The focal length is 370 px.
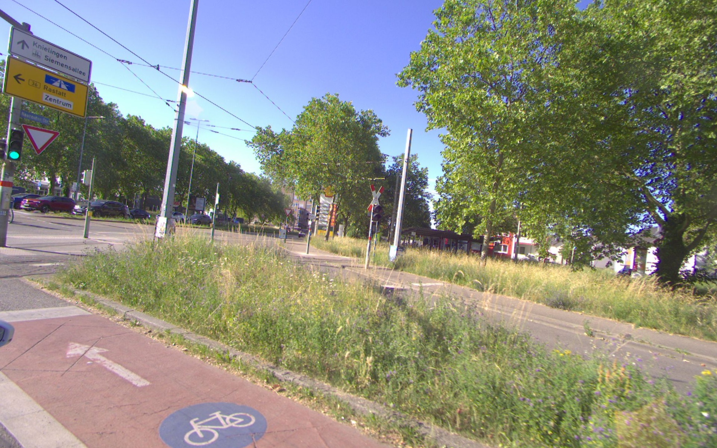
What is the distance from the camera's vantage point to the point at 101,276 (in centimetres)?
575

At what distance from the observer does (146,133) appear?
59906mm

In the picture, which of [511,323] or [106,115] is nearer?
[511,323]

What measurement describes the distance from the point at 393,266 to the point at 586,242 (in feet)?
31.5

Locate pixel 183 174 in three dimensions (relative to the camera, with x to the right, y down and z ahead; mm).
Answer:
(-32953, -10667, 68914)

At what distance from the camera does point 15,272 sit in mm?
7369

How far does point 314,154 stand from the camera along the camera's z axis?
32.4 metres

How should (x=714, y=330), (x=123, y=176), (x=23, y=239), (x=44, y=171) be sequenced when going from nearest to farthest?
(x=714, y=330) → (x=23, y=239) → (x=44, y=171) → (x=123, y=176)

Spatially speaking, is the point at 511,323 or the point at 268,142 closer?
the point at 511,323

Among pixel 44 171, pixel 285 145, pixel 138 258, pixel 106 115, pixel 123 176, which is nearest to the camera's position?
pixel 138 258

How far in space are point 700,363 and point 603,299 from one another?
4.02m

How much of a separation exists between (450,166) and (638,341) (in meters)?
10.1

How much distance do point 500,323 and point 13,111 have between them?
57.7 meters

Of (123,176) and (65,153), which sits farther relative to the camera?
(123,176)

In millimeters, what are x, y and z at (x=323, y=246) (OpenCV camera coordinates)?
(-3140, 1020, 31856)

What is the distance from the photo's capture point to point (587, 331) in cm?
877

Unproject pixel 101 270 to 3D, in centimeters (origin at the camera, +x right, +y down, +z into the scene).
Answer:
(-410, 56, 584)

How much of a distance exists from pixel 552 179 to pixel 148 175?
62787 mm

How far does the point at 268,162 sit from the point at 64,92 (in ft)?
93.9

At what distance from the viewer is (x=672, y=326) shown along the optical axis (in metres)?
9.39

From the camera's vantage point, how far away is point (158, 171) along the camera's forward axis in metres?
66.7

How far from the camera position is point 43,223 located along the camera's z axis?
21004mm

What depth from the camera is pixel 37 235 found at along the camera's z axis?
14979 millimetres
